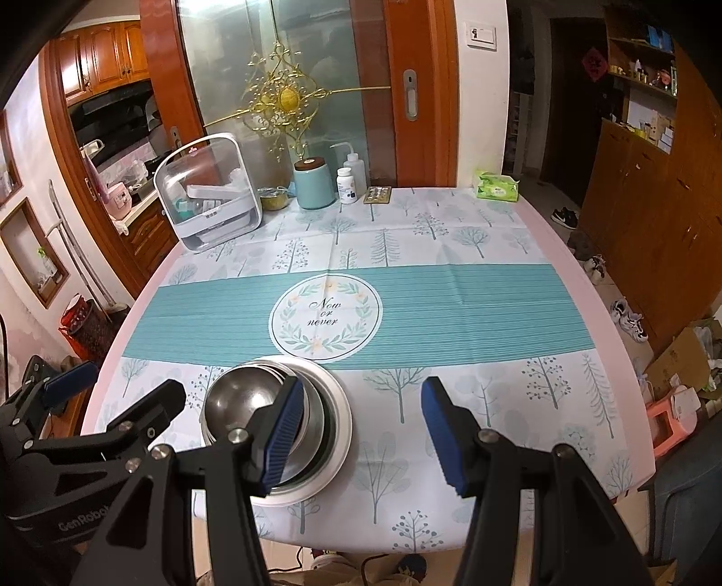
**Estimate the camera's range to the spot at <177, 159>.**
Looks like 52.1 centimetres.

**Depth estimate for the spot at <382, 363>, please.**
Roughly 40.8 centimetres from the viewpoint.

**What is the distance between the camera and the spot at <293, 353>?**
43.6 centimetres, roughly.

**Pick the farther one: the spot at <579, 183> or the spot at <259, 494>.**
The spot at <579, 183> lies farther out.

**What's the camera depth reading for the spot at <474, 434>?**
It's roughly 8.1 centimetres from the lens.

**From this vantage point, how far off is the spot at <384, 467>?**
It's about 30.6 centimetres away.

